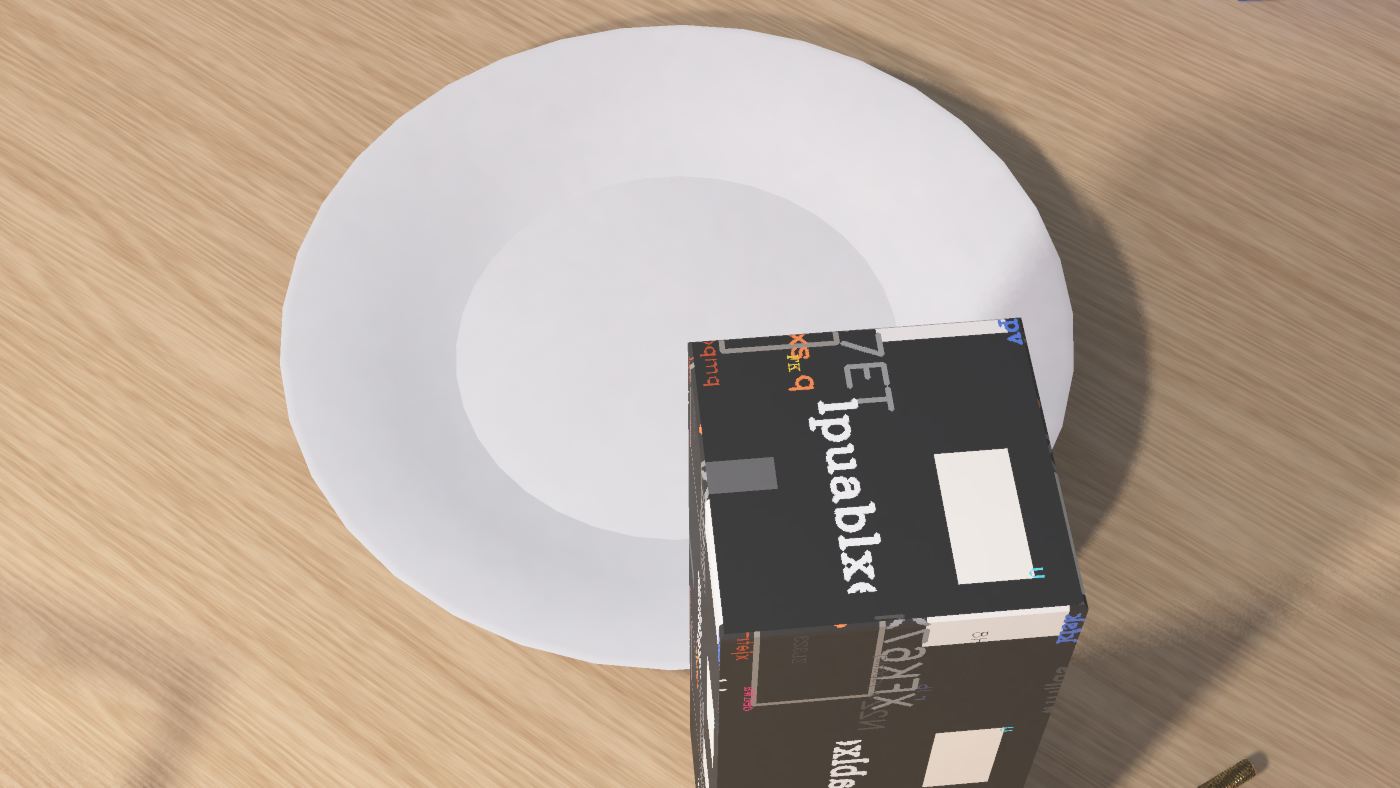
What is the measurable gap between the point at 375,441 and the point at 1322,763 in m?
0.304

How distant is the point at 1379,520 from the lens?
0.610 meters

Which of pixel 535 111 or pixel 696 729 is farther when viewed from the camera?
pixel 535 111

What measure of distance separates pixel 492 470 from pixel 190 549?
0.321ft

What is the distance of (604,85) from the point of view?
0.691 meters

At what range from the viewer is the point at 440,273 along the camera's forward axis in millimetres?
655

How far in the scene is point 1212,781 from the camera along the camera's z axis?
0.553 metres

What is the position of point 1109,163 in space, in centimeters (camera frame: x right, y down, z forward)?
(14.8, -8.3, 69.3)

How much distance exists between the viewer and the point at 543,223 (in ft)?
2.204

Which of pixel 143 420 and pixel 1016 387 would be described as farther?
pixel 143 420

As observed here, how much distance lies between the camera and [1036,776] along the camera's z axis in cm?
56.1

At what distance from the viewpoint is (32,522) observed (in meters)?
0.609

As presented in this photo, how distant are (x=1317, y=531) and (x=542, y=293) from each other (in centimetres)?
26.6

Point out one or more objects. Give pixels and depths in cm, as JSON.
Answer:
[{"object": "box", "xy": [874, 559], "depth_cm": 37.3}]

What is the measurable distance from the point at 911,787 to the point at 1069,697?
155 mm

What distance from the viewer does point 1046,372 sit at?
0.615 m

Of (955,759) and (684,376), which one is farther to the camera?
(684,376)

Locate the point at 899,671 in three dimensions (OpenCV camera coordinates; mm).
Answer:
(40, 55, 383)
